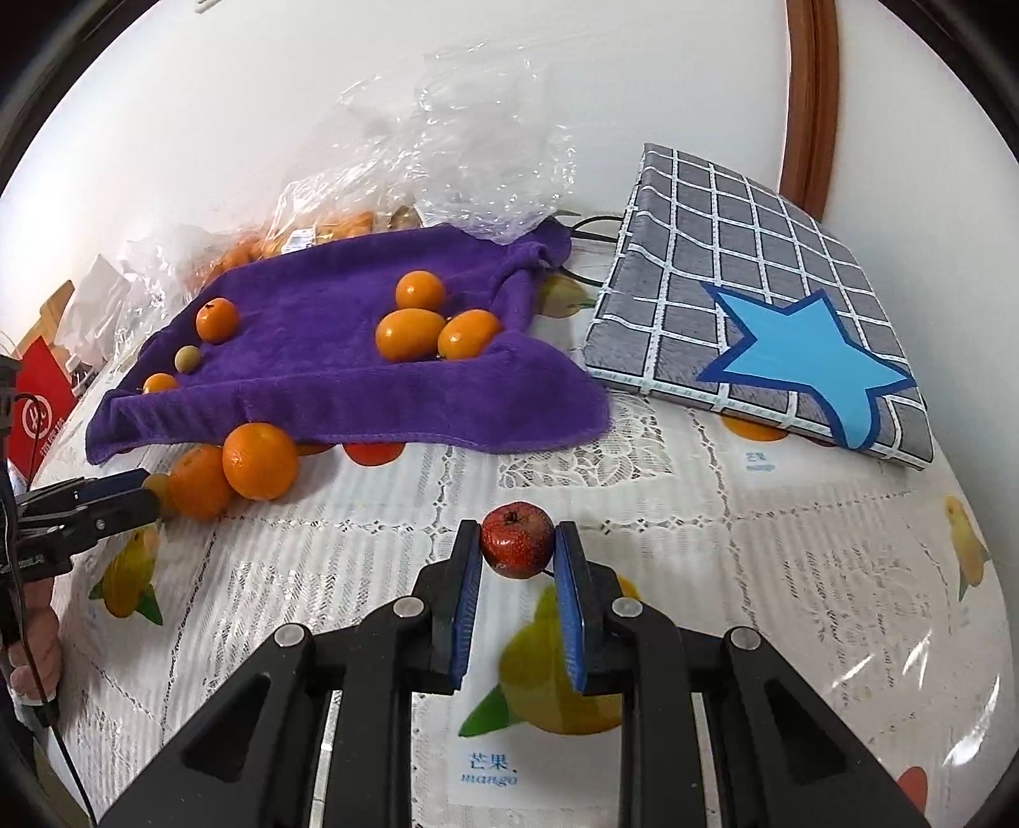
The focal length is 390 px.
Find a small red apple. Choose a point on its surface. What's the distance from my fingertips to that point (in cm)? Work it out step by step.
Where the fingertips would meet: at (518, 541), depth: about 12.9 cm
Small red apple: at (518, 533), depth: about 10.5 cm
Forward = object depth - fingertip depth = 10.5 - 12.9 = -2.4 cm
Right of the fingertips: about 0.0 cm
Down from the fingertips: about -0.9 cm
Total distance = sqrt(forward^2 + right^2 + down^2) = sqrt((-2.4)^2 + 0.0^2 + (-0.9)^2) = 2.6 cm
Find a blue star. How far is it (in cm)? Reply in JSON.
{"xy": [797, 346], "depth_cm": 19.3}
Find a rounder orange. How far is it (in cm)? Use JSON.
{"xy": [260, 452], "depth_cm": 15.4}
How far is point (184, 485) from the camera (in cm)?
14.1
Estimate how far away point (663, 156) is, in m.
0.30
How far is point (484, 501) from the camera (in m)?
0.16
